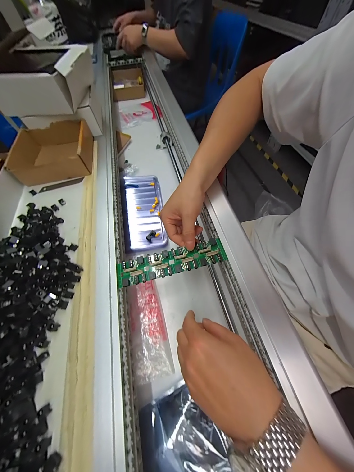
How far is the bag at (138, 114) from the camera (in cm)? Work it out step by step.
Edges: (119, 119), (159, 108)
Actual size: about 19.1 cm
Apparent size = sqrt((159 - 119)^2 + (119 - 108)^2) = 41 px
Focal length: about 160 px
Distance from the camera = focal length * actual size / apparent size = 160 * 19.1 / 41 = 74.5 cm
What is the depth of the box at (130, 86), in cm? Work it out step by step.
Edges: (126, 68), (130, 100)
Actual size: about 16.7 cm
Apparent size = sqrt((130 - 126)^2 + (100 - 68)^2) = 32 px
Distance from the camera = focal length * actual size / apparent size = 160 * 16.7 / 32 = 83.5 cm
